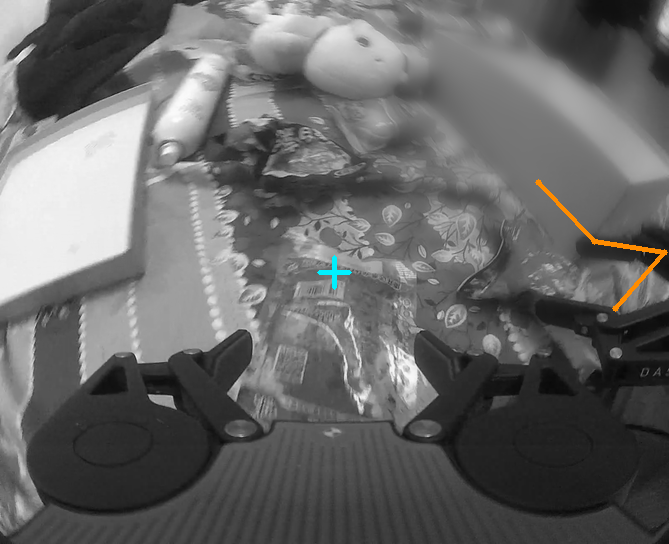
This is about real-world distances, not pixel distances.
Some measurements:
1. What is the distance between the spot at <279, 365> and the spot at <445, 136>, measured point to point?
around 353 millimetres
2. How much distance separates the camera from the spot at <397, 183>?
around 285 millimetres
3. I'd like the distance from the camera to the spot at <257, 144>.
around 286 millimetres
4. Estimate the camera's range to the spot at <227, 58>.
around 385 millimetres
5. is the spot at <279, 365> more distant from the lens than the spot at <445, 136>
no
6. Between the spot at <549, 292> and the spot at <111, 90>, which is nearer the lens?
the spot at <549, 292>
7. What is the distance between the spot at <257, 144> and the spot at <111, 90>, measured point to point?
around 398 millimetres
